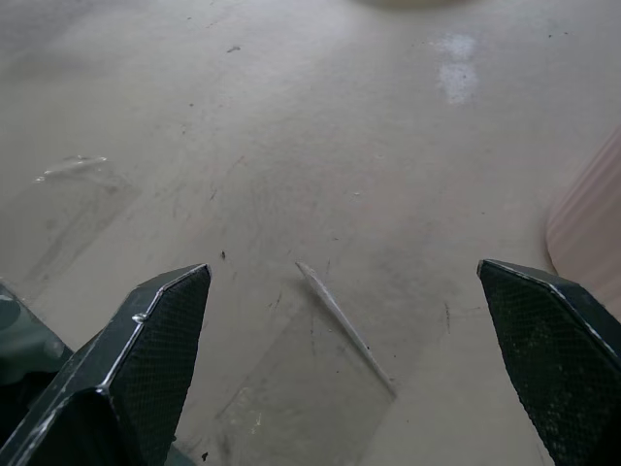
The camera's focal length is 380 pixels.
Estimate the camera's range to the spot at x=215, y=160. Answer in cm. 19.5 centimetres.
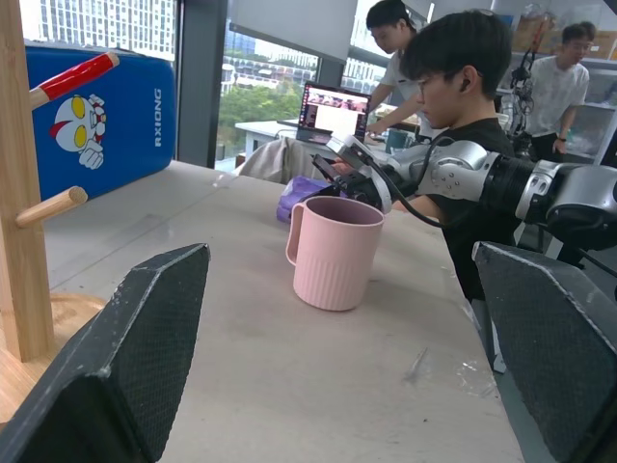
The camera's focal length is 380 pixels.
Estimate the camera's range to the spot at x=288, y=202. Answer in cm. 54.9 centimetres.
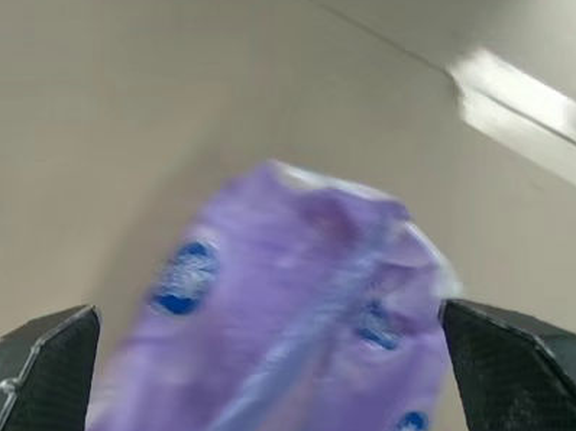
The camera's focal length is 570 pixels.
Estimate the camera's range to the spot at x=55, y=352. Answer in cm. 7.6 centimetres.
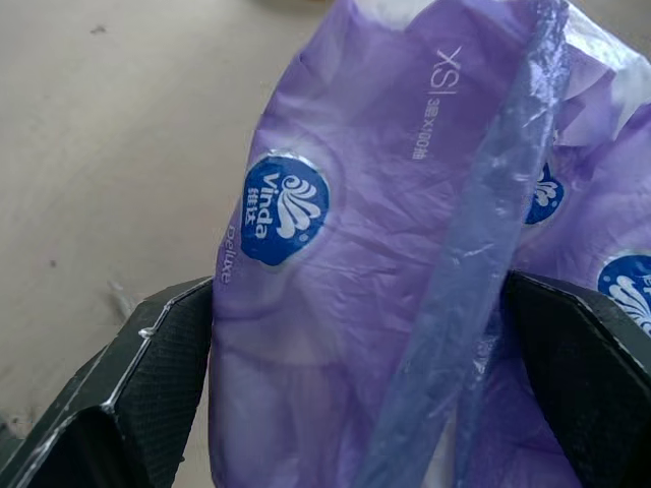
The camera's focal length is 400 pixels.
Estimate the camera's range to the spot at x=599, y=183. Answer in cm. 10.4 centimetres.
